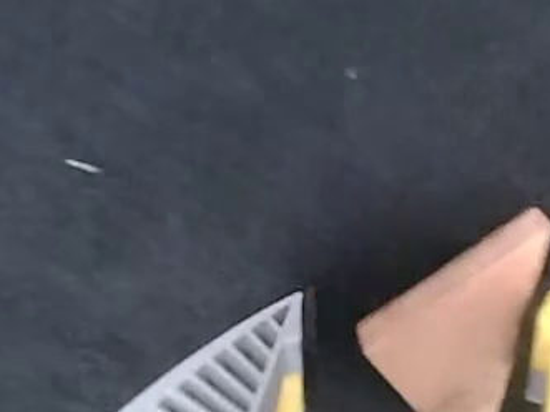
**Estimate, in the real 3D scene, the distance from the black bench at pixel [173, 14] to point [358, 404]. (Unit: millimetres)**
69 millimetres

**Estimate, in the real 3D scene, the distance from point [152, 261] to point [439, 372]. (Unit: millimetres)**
49 millimetres

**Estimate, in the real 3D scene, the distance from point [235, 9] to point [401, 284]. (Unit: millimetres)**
49 millimetres

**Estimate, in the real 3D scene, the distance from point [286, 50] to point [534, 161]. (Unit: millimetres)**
40 millimetres

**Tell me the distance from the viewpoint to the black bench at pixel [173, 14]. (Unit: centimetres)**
10.6 centimetres

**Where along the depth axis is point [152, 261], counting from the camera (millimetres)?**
119 millimetres

